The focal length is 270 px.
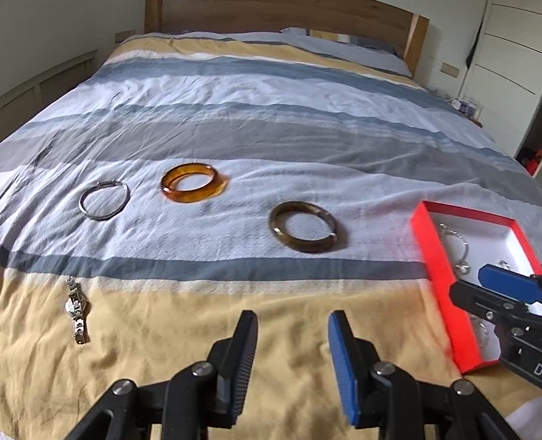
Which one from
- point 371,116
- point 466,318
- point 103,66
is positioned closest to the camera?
point 466,318

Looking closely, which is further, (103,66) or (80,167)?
(103,66)

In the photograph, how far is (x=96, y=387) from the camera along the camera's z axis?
0.14 meters

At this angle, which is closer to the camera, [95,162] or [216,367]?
[216,367]

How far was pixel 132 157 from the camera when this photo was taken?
0.37 metres

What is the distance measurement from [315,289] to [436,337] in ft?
0.42

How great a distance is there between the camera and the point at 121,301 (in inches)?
8.07

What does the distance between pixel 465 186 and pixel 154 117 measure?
1.992 feet

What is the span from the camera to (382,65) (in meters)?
1.27

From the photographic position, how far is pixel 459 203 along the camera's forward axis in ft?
1.19

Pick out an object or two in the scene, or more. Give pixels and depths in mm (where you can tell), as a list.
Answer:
- striped bed cover (253, 126): 473 mm
- small metal watch (77, 309): 192 mm
- dark brown bangle (304, 226)
- wooden headboard (280, 12)
- amber bangle (193, 177)
- thin silver bangle (104, 200)

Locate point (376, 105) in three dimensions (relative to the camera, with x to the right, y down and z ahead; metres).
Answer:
(0.297, -0.343, 0.699)

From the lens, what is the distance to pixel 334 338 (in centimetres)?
9.7

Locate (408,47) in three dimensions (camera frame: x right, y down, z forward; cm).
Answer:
(88.6, -120.8, 139.7)

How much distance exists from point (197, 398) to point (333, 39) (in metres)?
1.79

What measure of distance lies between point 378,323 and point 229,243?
0.525ft

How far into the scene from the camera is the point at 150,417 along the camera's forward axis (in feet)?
0.20

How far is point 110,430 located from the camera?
4.4 centimetres
